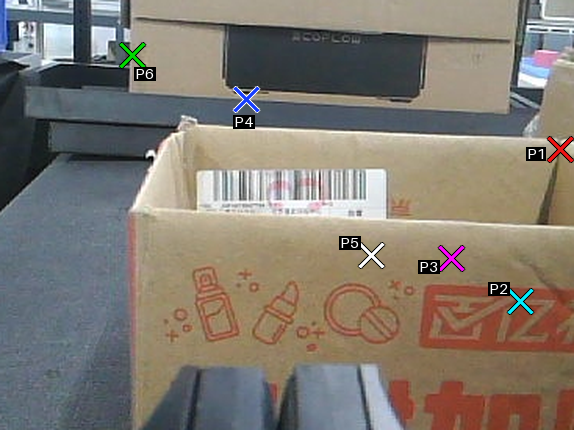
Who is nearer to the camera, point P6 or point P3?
point P3

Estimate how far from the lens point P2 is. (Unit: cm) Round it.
25

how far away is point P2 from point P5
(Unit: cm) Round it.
5

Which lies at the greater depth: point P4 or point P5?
point P4

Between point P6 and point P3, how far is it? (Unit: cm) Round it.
73

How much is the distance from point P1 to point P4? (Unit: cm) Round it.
55

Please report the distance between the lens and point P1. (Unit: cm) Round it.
39

